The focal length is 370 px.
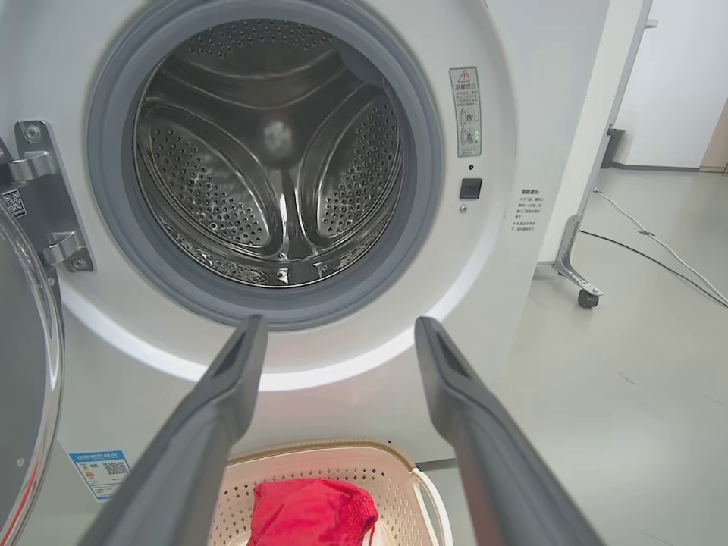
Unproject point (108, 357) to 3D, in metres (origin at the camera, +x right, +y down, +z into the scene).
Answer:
(-0.276, 0.091, 0.379)

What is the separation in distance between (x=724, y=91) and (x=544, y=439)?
127.47 inches

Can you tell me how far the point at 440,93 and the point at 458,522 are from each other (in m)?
0.592

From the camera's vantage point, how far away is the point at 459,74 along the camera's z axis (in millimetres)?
319

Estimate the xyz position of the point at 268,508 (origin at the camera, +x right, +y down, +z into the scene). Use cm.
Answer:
(-11.0, 27.2, 40.4)

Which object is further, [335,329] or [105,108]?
[335,329]

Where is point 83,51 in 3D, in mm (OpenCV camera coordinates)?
(-214, -170, 271)

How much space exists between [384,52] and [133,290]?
1.075 feet

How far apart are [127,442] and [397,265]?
410 mm

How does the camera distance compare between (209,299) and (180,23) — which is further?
(209,299)

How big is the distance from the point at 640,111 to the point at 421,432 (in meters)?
3.142

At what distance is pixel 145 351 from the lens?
1.279 feet

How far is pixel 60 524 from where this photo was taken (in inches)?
16.80

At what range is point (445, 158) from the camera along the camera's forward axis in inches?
13.84

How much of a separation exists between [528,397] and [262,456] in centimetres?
66.5

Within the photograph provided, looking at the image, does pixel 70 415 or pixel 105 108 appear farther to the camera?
pixel 70 415

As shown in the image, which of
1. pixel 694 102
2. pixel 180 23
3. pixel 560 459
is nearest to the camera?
pixel 180 23

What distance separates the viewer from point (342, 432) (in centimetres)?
49.0

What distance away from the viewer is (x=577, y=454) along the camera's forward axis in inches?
29.11

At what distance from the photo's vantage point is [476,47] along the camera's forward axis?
0.309 meters

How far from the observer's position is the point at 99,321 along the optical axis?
36.5 cm

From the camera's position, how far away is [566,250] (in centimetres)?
114.9

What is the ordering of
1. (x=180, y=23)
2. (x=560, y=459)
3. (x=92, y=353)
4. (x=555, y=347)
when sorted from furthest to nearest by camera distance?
(x=555, y=347)
(x=560, y=459)
(x=92, y=353)
(x=180, y=23)
